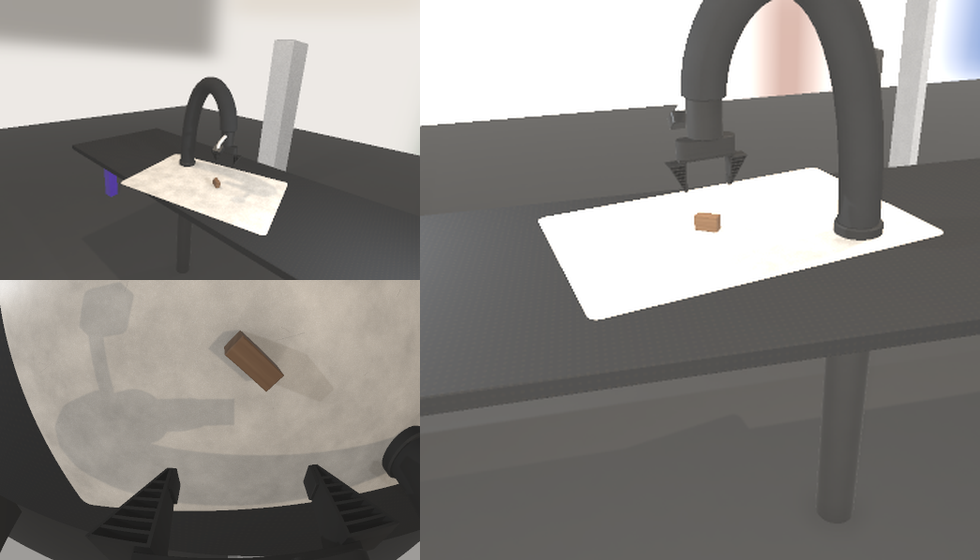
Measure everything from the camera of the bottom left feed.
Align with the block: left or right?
Right.
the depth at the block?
About 6.3 in.
